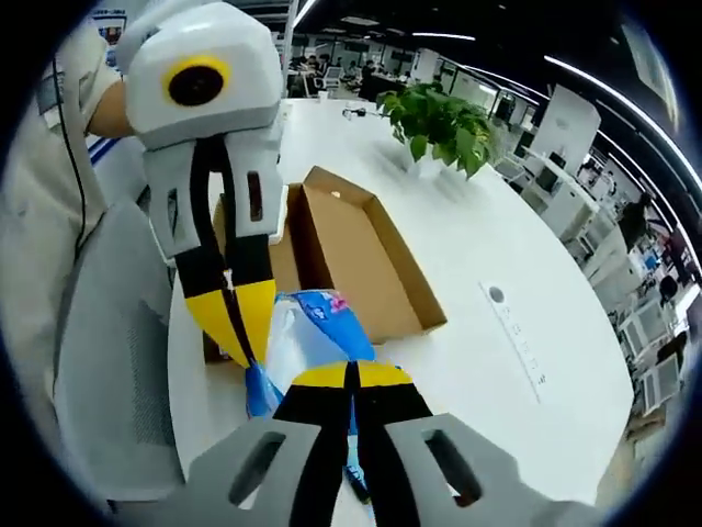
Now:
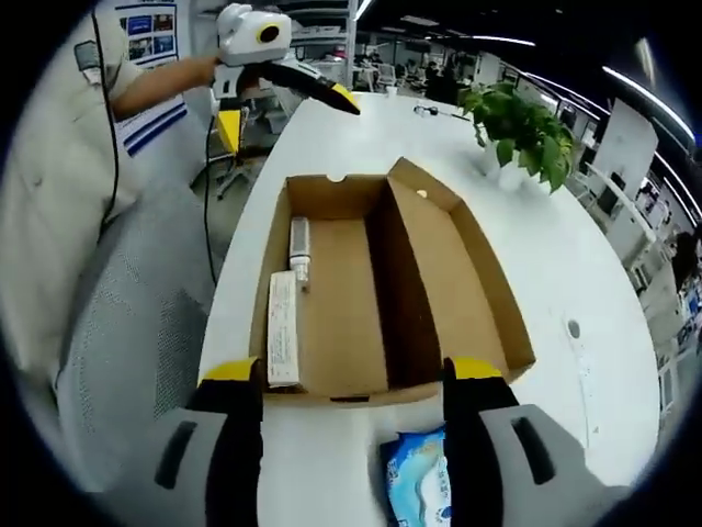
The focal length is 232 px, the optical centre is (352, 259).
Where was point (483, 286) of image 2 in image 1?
[394, 266]
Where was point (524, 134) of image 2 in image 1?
[439, 128]
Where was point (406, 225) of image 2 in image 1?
[315, 222]
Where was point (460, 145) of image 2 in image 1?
[383, 143]
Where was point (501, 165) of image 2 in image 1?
[416, 159]
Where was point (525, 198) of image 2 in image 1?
[446, 185]
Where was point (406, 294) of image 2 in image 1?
[319, 278]
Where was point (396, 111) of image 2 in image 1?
[325, 116]
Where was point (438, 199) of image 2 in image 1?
[351, 197]
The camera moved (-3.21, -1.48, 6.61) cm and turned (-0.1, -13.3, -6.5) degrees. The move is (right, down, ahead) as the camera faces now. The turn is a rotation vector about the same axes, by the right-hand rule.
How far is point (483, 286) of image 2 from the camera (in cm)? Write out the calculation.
In image 1: (394, 266)
Lens distortion: too large to triangulate
Depth by eye ≈ 29.9 cm
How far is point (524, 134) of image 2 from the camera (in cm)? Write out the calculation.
In image 1: (439, 128)
Lens distortion: too large to triangulate
Depth by eye ≈ 37.0 cm
